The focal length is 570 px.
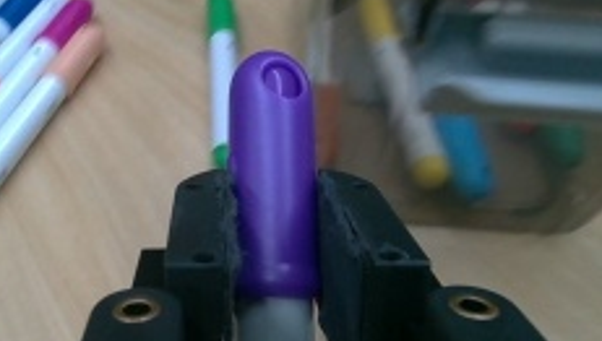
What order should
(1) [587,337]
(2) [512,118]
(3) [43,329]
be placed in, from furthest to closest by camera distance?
(1) [587,337], (3) [43,329], (2) [512,118]

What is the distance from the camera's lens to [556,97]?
5.70 inches

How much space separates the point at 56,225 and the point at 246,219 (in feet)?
0.493

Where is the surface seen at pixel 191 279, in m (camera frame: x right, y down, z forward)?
(-0.014, 0.014, 0.072)

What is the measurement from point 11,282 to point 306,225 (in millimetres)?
154

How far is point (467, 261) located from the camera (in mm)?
239

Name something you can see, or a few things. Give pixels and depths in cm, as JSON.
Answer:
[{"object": "purple marker", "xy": [269, 178], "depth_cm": 10.7}]

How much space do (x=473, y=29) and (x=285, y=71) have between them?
0.053 meters

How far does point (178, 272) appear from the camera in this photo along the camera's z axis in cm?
7.2

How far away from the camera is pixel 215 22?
30.1 centimetres

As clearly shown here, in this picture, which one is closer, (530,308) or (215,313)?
(215,313)

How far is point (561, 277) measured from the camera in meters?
0.240

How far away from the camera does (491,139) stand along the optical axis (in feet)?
0.651

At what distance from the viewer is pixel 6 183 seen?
0.763ft

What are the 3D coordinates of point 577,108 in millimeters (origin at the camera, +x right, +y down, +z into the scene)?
(65, -15, 145)

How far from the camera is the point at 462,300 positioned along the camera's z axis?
0.073 metres

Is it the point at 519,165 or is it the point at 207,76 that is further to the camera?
the point at 207,76

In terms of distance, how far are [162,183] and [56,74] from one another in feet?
0.261
